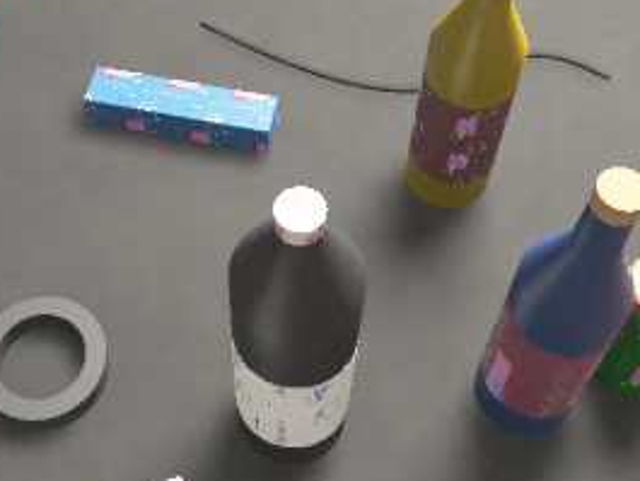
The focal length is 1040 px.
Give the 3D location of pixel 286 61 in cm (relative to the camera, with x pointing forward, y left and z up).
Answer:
(104.5, 3.4, 18.1)

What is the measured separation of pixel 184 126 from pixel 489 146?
11.19 inches

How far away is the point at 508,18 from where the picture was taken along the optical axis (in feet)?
2.580

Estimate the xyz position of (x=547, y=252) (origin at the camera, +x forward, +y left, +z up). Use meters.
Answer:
(0.702, -0.146, -0.007)

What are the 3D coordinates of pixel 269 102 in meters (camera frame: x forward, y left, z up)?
(0.979, 0.048, 0.130)

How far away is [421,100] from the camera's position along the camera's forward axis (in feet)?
2.895

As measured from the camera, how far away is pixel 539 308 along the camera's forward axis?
0.710 metres

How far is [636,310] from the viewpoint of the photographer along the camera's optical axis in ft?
2.604

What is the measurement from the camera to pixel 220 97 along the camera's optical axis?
3.215 feet

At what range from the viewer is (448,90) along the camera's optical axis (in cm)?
83.4

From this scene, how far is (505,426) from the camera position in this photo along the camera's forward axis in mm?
863

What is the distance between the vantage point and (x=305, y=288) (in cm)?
62.6

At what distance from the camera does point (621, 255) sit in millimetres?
681
